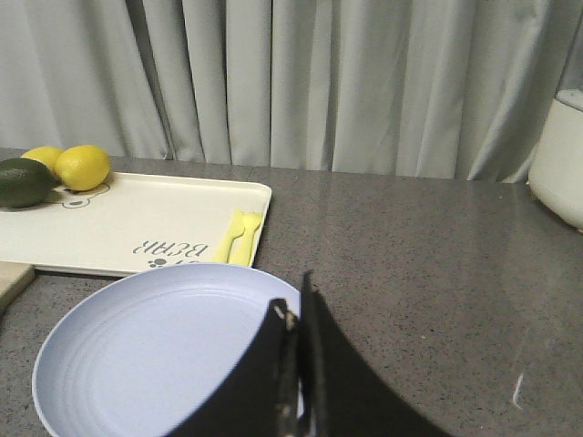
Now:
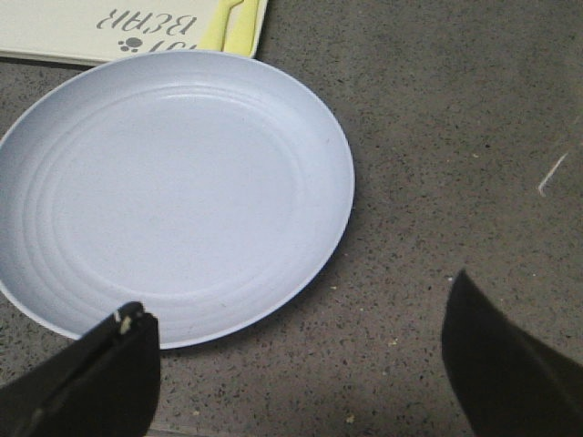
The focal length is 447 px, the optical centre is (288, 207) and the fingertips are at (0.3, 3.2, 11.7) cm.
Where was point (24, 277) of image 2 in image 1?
[62, 425]
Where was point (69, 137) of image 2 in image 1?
[105, 326]
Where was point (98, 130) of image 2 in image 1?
[127, 321]
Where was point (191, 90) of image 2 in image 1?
[202, 291]
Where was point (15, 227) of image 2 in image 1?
[56, 391]
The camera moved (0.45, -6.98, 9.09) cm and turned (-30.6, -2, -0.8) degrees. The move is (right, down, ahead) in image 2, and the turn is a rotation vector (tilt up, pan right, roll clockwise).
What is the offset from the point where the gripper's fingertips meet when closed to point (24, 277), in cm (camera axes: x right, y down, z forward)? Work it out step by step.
Same point in image 1: (62, 425)
Lens distortion: small
With the camera's turn undone = (62, 425) rotated by (30.6, 2, 0.8) degrees = (101, 167)
Disparity in y = 167 - 277 = -110 px
Pixels from centre = 167 - 207 = -40 px
Depth = (focal length × move down - pixels from centre × move ahead) / disparity = (447 × (-6.98) - (-40) × 9.09) / (-110) = (-3120.06 - (-363.6)) / (-110) = -2756.46 / (-110) = 25.1 cm
Right of the camera ≈ -14.7 cm
Down from the camera ≈ 3.8 cm
From the fingertips = (right, down, depth) - fingertips = (-14.7, 3.8, 25.1) - (0.3, 3.2, 11.7) = (-15.0, 0.6, 13.4) cm
Between the fingers? no
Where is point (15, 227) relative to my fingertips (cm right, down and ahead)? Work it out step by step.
Same point in image 1: (56, 391)
Lens distortion: small
With the camera's turn undone = (56, 391) rotated by (30.6, 2, 0.8) degrees = (89, 139)
Disparity in y = 139 - 227 = -88 px
Pixels from centre = 139 - 207 = -68 px
Depth = (focal length × move down - pixels from centre × move ahead) / disparity = (447 × (-6.98) - (-68) × 9.09) / (-88) = (-3120.06 - (-618.12)) / (-88) = -2501.94 / (-88) = 28.4 cm
Right of the camera ≈ -17.1 cm
Down from the camera ≈ 1.2 cm
From the fingertips = (right, down, depth) - fingertips = (-17.1, 1.2, 28.4) - (0.3, 3.2, 11.7) = (-17.4, -2.0, 16.7) cm
Between the fingers? no
